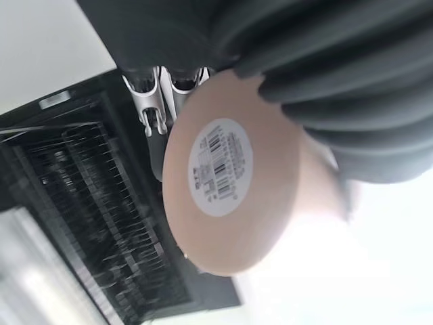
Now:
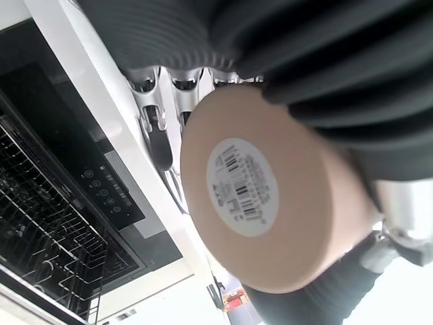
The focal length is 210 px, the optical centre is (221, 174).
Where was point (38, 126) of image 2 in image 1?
[140, 143]
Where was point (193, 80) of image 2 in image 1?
on the gripper
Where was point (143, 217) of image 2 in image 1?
hidden
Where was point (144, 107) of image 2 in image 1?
on the gripper
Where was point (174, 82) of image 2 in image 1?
on the gripper
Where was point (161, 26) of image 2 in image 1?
on the gripper
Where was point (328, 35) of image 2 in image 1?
on the gripper
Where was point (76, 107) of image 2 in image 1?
hidden
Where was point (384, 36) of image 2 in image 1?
on the gripper
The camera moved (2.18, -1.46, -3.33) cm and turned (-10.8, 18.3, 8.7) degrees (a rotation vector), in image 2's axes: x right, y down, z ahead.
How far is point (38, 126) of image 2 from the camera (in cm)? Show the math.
Match in image 1: (140, 143)
Lens distortion: small
Corrected for the turn = (140, 143) rotated by (10.8, -18.3, -8.7) degrees = (33, 111)
Parallax in y = 111 - 126 = -15 px
Pixels from centre = 111 - 174 = -63 px
Depth = (focal length × move down - pixels from centre × move ahead) / parallax = (210 × (-1.46) - (-63) × (-3.33)) / (-15) = (-306.6 - 209.79) / (-15) = -516.39 / (-15) = 34.4 cm
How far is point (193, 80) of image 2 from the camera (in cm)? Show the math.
Match in image 1: it moves with the camera, so can't triangulate
Depth by eye ≈ 11.3 cm
